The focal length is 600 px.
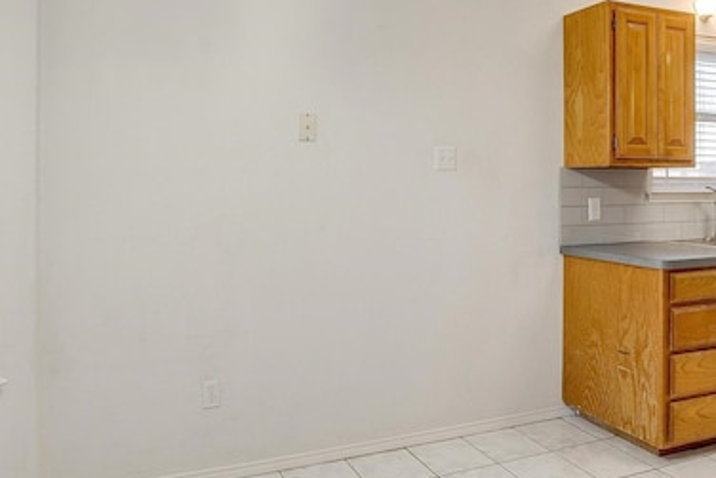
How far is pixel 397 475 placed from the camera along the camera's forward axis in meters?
2.57

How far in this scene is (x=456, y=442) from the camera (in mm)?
2887

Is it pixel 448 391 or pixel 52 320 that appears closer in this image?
pixel 52 320

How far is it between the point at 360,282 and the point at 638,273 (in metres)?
1.23

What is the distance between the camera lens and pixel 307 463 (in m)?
2.63

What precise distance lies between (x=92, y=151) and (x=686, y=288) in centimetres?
251

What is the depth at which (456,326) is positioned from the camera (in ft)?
9.53

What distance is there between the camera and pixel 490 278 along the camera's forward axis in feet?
9.70

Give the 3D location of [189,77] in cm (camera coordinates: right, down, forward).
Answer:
(-67, -64, 229)

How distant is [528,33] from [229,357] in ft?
6.83

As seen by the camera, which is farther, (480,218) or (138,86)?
(480,218)

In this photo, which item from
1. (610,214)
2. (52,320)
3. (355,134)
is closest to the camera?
(52,320)

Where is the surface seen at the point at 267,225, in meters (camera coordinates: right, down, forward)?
(-0.38, -0.06, 2.47)

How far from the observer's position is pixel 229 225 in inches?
94.8

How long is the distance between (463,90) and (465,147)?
0.89 feet

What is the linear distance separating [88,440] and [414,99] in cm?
193

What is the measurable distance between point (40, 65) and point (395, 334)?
1822mm

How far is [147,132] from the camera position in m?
2.24

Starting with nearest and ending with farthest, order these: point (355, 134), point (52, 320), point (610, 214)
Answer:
point (52, 320)
point (355, 134)
point (610, 214)

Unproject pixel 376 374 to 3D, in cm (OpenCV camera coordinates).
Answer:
(8, 60, 276)

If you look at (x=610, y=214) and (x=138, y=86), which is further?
(x=610, y=214)

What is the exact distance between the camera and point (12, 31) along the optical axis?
6.23ft

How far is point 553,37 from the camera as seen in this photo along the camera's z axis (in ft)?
9.81
